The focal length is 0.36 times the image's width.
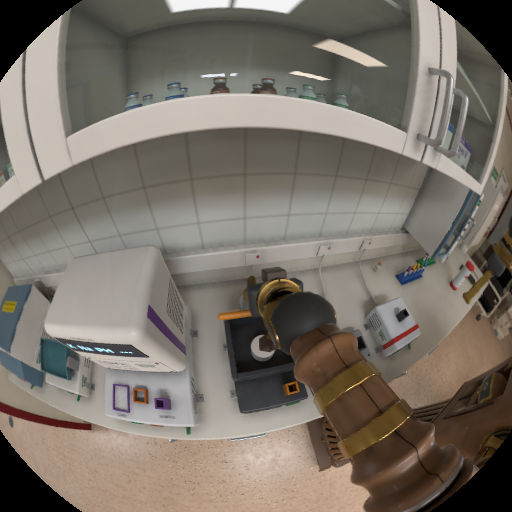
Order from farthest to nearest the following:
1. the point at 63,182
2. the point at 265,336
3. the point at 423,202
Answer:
the point at 423,202, the point at 63,182, the point at 265,336

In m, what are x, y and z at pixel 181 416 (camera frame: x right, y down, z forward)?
(-0.206, 0.445, 0.352)

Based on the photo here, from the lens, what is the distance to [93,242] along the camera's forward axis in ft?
1.680

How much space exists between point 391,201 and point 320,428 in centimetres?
144.8

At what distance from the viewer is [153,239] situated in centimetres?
57.8

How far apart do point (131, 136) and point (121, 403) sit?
2.203ft

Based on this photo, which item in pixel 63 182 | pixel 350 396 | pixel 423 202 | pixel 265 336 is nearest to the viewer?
pixel 350 396

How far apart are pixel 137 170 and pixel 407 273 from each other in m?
1.261

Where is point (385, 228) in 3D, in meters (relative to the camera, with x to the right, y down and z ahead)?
(0.657, -0.140, 0.782)

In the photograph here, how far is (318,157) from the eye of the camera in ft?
1.603

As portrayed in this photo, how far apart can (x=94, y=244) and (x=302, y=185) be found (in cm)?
78.1

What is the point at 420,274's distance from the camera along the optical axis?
82.3cm

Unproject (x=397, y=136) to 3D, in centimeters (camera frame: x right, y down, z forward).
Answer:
(19.2, -16.2, 16.4)

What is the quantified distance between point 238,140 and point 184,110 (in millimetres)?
342

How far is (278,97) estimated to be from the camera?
13.0 centimetres

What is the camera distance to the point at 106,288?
0.299 m

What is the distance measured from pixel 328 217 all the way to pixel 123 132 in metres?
0.681

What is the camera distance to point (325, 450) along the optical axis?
2.291 feet

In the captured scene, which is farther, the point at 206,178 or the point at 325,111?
the point at 206,178

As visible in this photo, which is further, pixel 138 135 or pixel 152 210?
pixel 152 210

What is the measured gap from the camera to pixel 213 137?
40.0 cm

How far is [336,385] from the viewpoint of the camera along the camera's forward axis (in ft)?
0.314

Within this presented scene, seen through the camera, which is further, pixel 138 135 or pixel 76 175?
pixel 76 175
